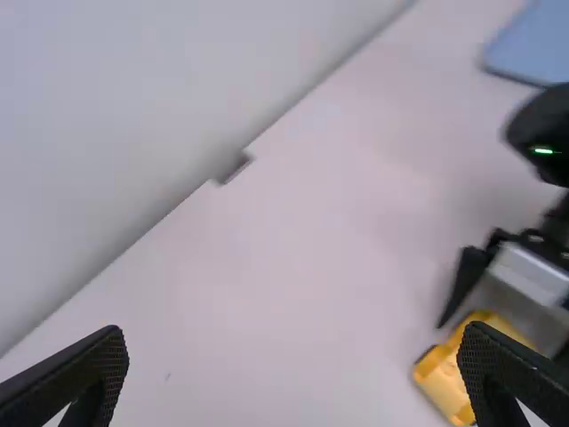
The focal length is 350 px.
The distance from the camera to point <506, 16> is 55.8 centimetres.
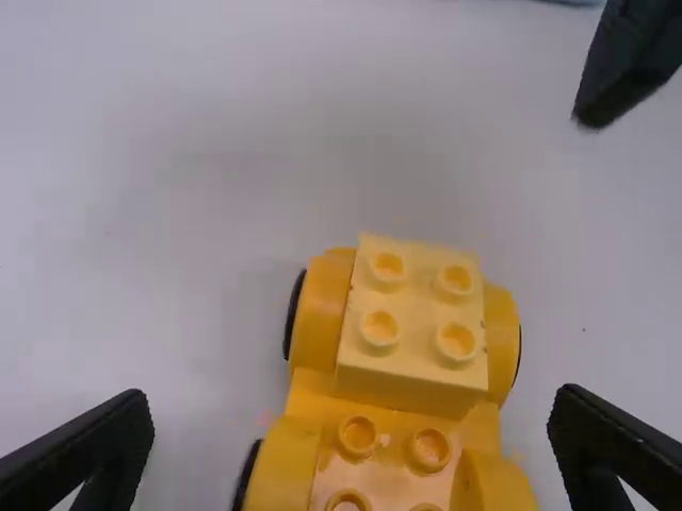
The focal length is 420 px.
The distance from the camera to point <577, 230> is 17.2 centimetres.
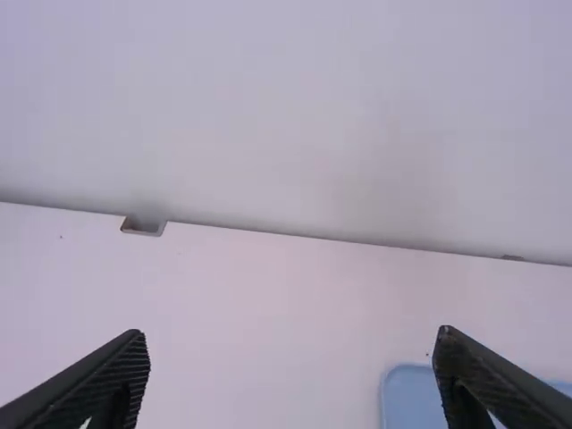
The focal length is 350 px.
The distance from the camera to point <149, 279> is 47.8 centimetres.
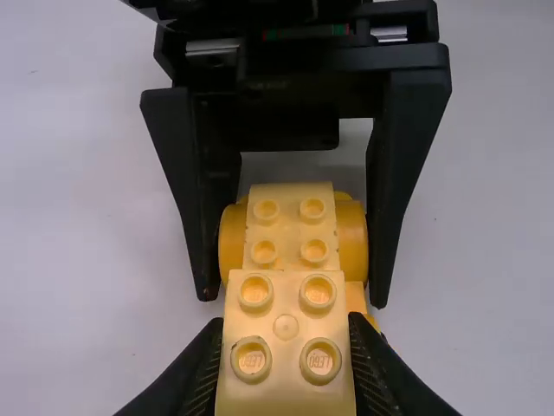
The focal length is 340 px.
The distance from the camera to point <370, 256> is 12.1 centimetres.
